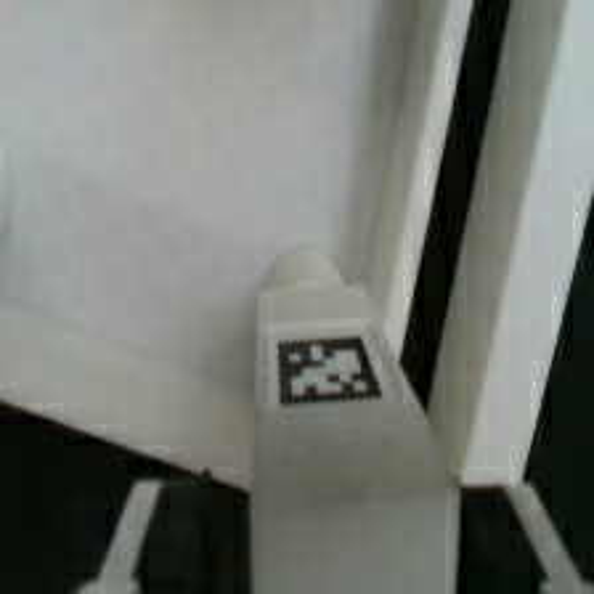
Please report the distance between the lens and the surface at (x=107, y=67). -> About 5.2 inches
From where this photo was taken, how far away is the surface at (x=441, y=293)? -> About 6.1 inches
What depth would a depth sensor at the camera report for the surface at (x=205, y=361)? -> About 5.9 inches
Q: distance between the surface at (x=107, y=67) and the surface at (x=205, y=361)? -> About 2.5 inches
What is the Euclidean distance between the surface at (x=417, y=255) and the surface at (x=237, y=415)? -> About 2.6 inches
